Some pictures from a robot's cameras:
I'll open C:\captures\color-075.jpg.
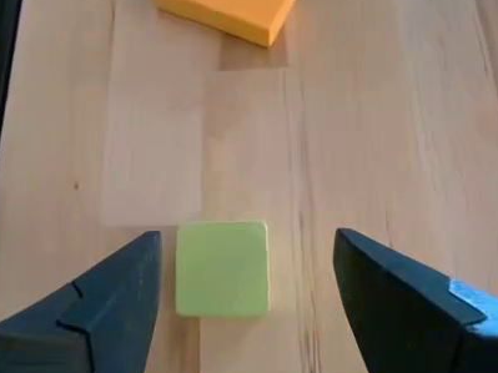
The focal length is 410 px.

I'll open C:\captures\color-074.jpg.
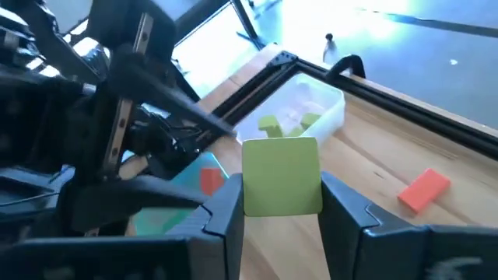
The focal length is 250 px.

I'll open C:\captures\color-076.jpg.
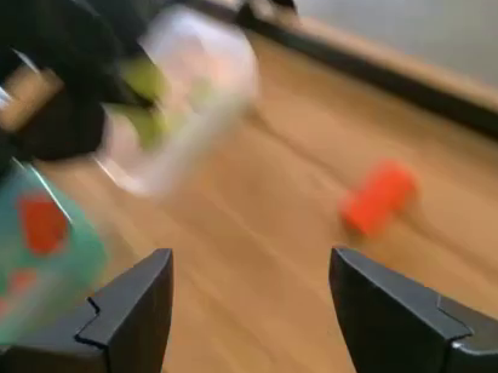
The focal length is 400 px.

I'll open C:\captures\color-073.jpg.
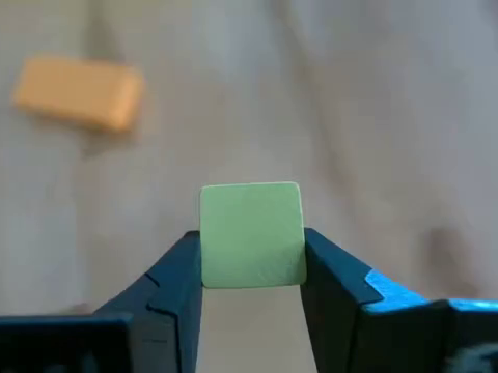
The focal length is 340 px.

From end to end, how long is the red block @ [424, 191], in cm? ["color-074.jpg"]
6.6 centimetres, roughly.

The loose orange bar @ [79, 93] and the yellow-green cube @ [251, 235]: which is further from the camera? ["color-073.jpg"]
The loose orange bar lies farther out.

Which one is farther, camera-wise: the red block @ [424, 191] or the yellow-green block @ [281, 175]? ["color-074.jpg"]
The red block lies farther out.

